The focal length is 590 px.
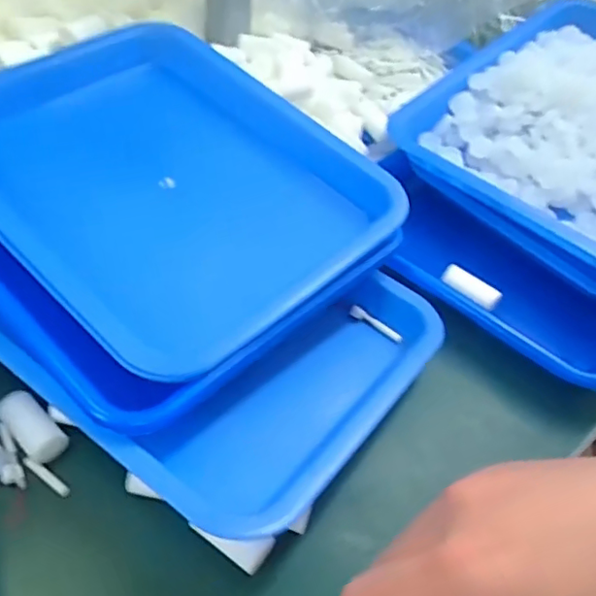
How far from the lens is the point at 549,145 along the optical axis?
48.1cm

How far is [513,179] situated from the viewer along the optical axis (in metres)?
0.462

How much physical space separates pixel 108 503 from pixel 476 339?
0.831 ft

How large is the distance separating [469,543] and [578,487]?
4.1cm

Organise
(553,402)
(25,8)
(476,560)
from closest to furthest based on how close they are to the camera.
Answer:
(476,560) → (553,402) → (25,8)

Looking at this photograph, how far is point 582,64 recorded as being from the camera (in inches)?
20.95

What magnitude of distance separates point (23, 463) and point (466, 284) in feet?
1.023

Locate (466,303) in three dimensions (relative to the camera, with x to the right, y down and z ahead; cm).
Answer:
(11.8, 0.4, 41.0)

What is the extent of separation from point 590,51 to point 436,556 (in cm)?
53.9

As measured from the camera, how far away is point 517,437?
370 mm

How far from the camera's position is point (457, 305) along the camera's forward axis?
40.9cm

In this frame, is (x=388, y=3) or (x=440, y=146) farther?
(x=388, y=3)

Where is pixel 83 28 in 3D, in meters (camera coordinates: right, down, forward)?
(-0.171, -0.215, 0.468)

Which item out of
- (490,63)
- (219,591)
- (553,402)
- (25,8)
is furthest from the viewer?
(490,63)

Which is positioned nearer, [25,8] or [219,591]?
[219,591]

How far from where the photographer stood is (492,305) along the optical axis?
0.420m

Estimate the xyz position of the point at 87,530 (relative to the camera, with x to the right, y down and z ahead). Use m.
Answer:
(-0.112, 0.124, 0.313)

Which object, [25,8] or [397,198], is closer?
[397,198]

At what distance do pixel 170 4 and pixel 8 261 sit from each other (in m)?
0.373

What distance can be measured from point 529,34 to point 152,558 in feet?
1.838

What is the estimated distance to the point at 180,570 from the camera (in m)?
0.305

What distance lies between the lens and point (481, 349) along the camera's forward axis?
15.64 inches

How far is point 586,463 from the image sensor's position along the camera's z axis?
0.191m
